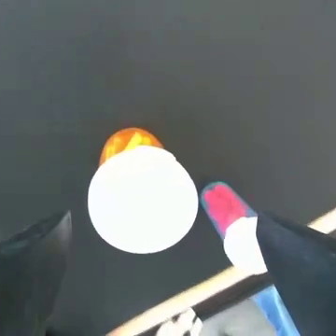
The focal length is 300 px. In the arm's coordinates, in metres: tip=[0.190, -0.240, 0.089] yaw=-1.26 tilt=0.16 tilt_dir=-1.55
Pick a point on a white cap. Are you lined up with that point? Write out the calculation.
White cap: at (142, 198)
Where the gripper would land: (151, 189)
Gap right in the image ~ -0.004 m
Gap up in the image ~ -0.004 m
Image right, in the arm's axes = (cos(yaw), sin(yaw)) = (cos(-1.26), sin(-1.26)) = (0.306, -0.952)
Image up, in the arm's axes = (-sin(yaw), cos(yaw)) = (0.952, 0.306)
Move = gap right * image right + gap up * image up = -0.004 * (0.306, -0.952) + (-0.004) * (0.952, 0.306) = (-0.005, 0.003) m
Goal = tip + move = (0.190, -0.240) + (-0.005, 0.003) = (0.185, -0.237) m
Distance to move = sqrt((-0.005)**2 + 0.003**2) = 0.006 m
Lined up (within 0.02 m)? 0.006 < 0.02, so yes
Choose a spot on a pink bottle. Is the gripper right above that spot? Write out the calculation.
Pink bottle: at (224, 217)
Where the gripper would land: (151, 189)
Gap right in the image ~ 0.042 m
Gap up in the image ~ -0.025 m
Image right, in the arm's axes = (cos(yaw), sin(yaw)) = (cos(-1.26), sin(-1.26)) = (0.306, -0.952)
Image up, in the arm's axes = (-sin(yaw), cos(yaw)) = (0.952, 0.306)
Move = gap right * image right + gap up * image up = 0.042 * (0.306, -0.952) + (-0.025) * (0.952, 0.306) = (-0.011, -0.048) m
Goal = tip + move = (0.190, -0.240) + (-0.011, -0.048) = (0.179, -0.288) m
Distance to move = sqrt((-0.011)**2 + (-0.048)**2) = 0.049 m
Lined up (within 0.02 m)? 0.049 >= 0.02, so no
